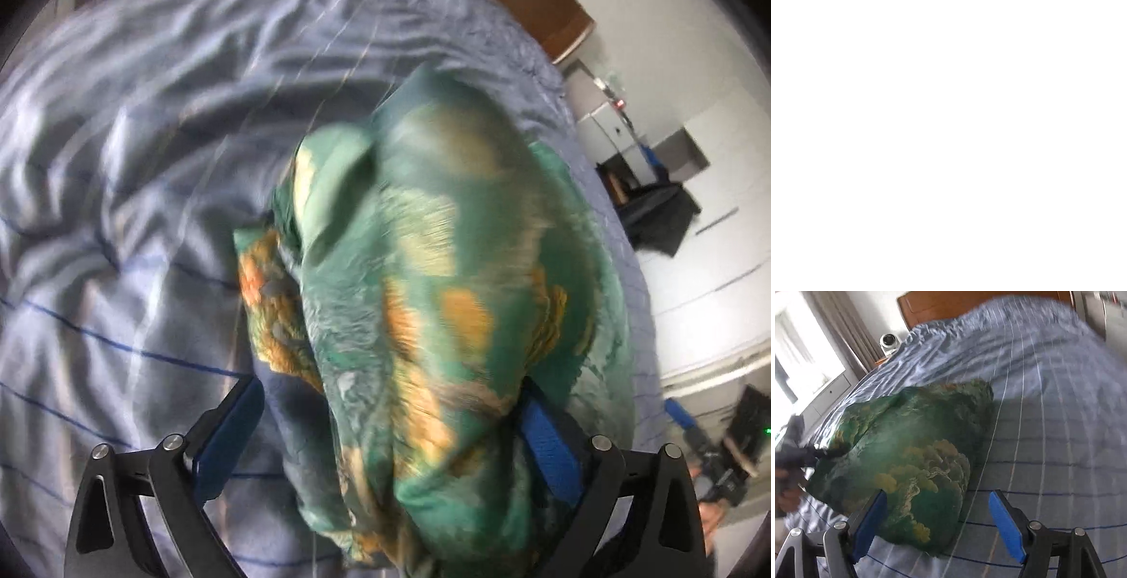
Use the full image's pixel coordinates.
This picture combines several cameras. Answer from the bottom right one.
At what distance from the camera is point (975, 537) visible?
174 millimetres

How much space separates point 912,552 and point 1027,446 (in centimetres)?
22.9

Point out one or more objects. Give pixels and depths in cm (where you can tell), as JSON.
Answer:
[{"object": "headboard", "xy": [981, 293]}, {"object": "bunched green printed garment", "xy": [912, 458], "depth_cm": 21.9}, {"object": "dresser", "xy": [1117, 324]}]

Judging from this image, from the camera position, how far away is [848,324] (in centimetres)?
165.8

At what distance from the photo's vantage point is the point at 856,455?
9.24 inches

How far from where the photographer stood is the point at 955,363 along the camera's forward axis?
0.662 metres

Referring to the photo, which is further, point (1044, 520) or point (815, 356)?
point (815, 356)

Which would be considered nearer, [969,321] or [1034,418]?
[1034,418]

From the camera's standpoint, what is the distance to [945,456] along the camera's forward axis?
0.229 m

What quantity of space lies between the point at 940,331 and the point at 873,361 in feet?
4.438

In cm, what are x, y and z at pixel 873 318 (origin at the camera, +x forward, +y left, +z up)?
(180.9, 105.2, 169.1)

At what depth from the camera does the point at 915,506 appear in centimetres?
18.5

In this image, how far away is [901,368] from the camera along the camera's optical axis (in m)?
0.862

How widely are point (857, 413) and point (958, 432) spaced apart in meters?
0.205

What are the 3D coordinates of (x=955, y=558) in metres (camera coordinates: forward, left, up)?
(0.160, -0.008, -0.144)

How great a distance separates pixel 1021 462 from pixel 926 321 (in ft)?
6.317

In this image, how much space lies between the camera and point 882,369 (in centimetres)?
100.7

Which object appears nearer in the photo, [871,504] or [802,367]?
[871,504]
